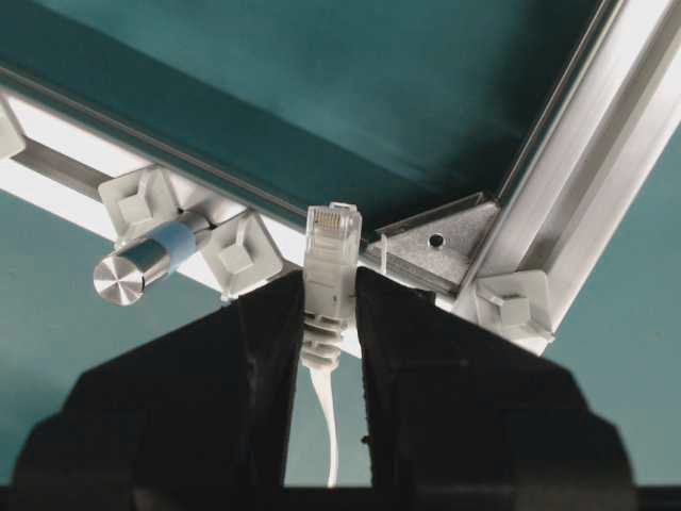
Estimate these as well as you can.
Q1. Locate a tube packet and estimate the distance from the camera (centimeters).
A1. Can't see any tube packet

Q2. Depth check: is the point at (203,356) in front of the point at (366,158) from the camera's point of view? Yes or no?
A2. Yes

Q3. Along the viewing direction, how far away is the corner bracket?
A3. About 19.8 cm

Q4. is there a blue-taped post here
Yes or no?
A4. Yes

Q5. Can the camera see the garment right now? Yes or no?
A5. No

